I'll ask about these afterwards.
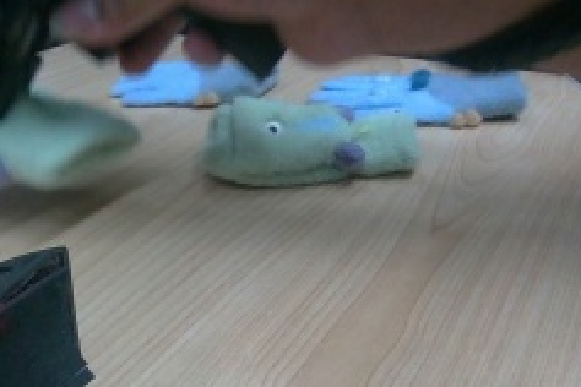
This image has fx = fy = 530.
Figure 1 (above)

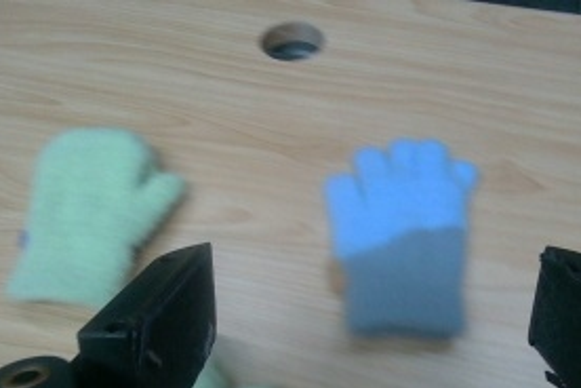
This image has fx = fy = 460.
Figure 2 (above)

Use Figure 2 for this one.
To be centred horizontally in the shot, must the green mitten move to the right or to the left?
right

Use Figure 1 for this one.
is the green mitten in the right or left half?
left

